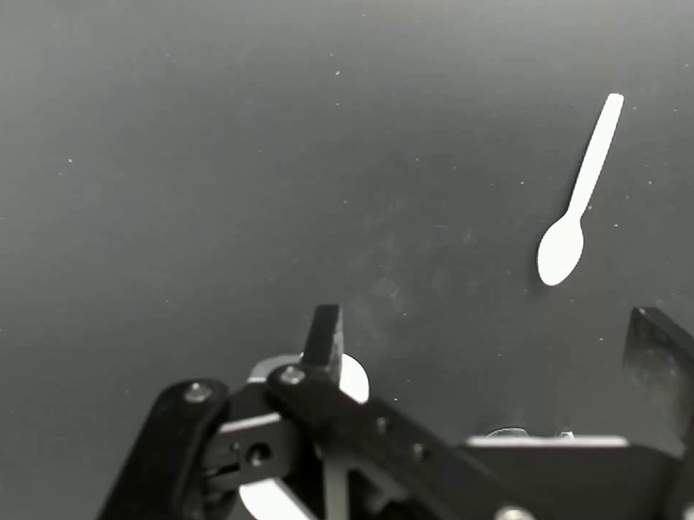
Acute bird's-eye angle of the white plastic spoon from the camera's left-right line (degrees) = 74
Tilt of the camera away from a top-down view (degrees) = 23
